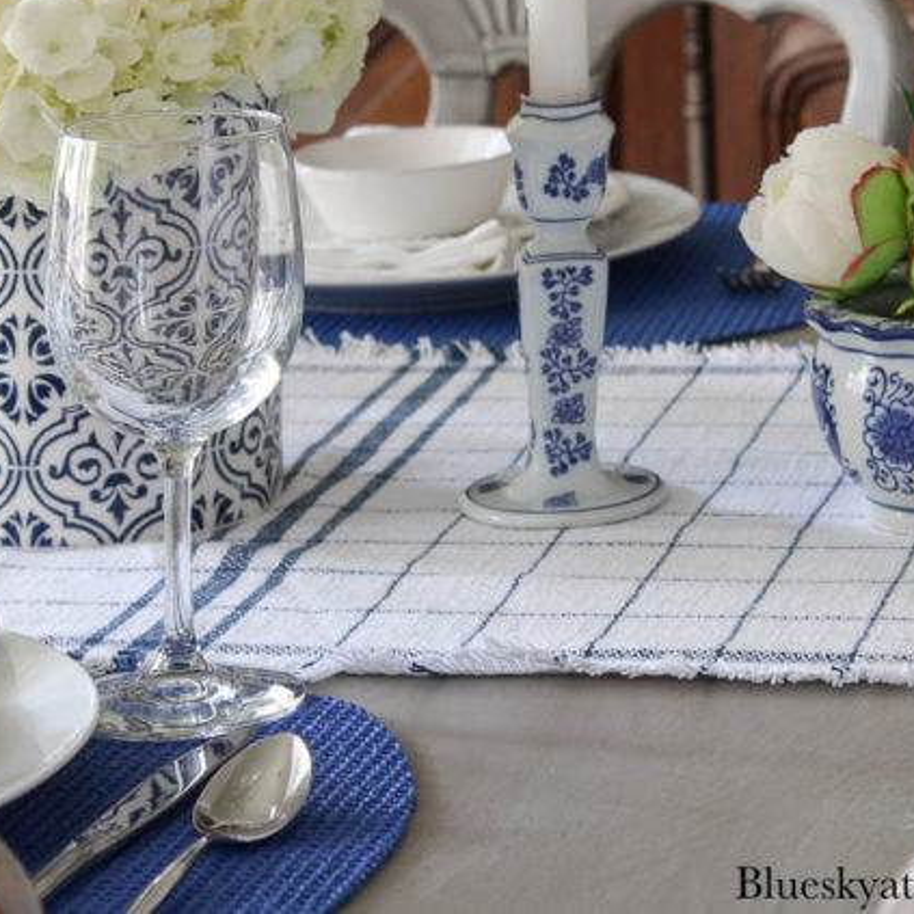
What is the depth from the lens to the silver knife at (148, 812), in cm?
158.9
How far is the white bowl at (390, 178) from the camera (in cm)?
222.5
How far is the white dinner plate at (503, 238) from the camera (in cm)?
222.0
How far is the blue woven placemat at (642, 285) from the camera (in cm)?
221.1
